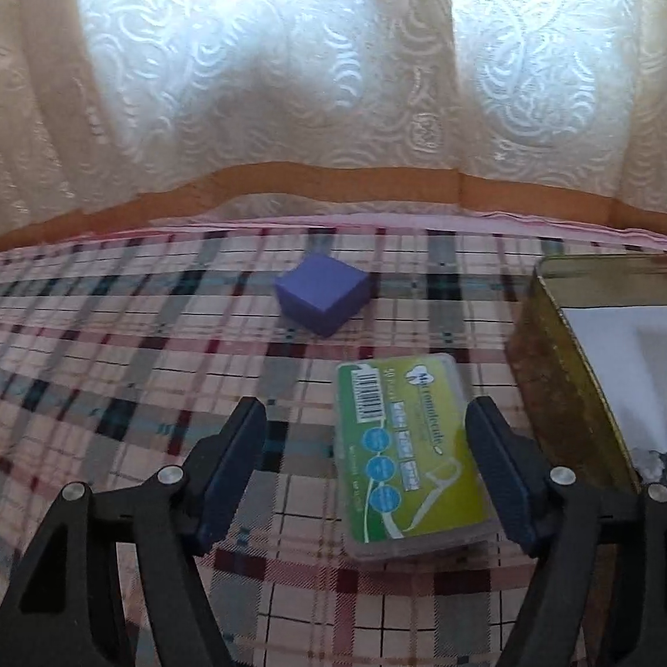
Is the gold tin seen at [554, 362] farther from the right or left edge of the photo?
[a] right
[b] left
b
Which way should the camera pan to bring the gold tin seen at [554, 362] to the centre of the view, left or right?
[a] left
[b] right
b
